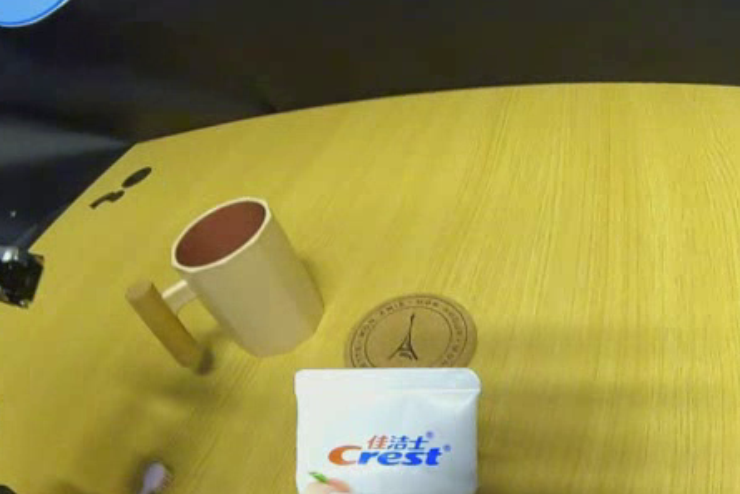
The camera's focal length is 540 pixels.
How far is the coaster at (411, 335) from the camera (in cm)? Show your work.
Physical size ≈ 8.6 cm
Edges: (351, 330), (474, 330)
Apparent size = 474 - 351 = 123 px
Depth = focal length * physical size / apparent size = 540 * 8.6 / 123 = 37.8 cm
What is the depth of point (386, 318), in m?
0.373
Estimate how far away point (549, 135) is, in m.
0.472
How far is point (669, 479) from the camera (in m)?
0.223
